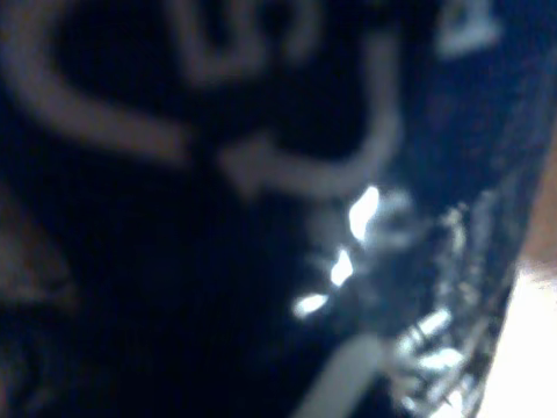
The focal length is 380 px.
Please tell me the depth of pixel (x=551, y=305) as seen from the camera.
approx. 15.2 centimeters

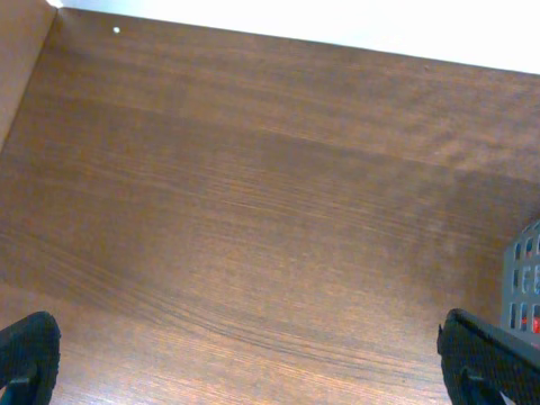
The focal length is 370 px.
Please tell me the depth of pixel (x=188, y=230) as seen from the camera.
approx. 47.6 centimeters

